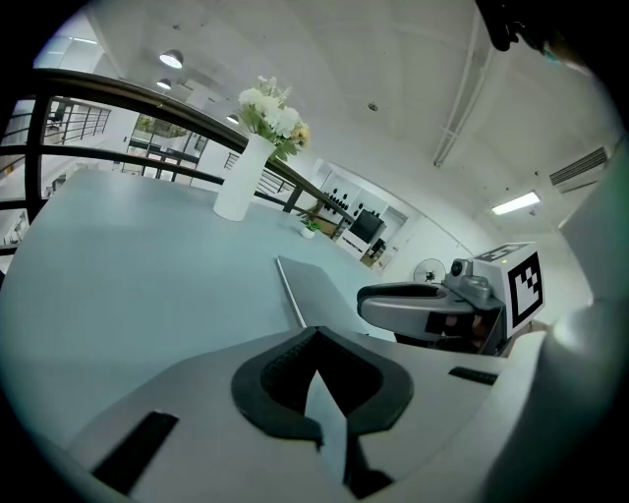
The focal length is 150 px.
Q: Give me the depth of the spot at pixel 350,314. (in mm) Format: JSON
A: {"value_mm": 298}
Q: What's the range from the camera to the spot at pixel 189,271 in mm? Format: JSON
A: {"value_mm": 172}
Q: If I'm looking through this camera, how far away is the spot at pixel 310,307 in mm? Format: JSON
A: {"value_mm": 250}
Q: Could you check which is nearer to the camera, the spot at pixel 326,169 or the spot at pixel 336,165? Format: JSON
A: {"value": "spot at pixel 336,165"}
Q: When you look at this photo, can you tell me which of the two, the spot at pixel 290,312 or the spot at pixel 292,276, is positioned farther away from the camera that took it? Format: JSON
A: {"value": "spot at pixel 292,276"}
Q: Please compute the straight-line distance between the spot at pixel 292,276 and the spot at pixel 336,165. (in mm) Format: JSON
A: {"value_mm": 4347}
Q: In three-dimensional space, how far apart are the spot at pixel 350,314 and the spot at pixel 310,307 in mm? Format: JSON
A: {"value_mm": 104}
